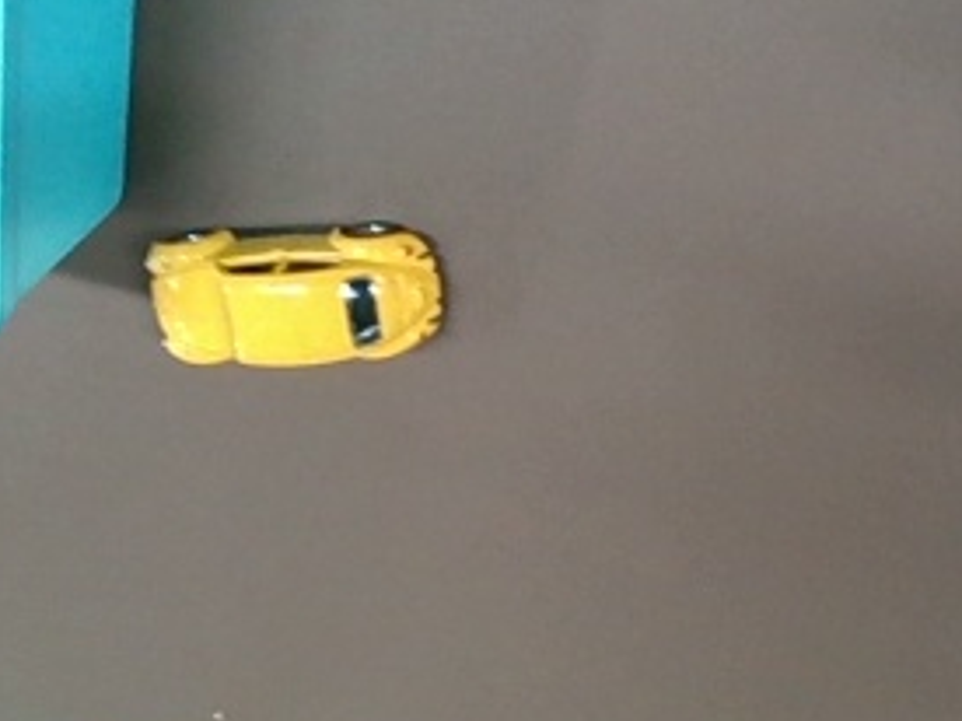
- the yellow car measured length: 10.1 cm
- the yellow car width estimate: 4.7 cm
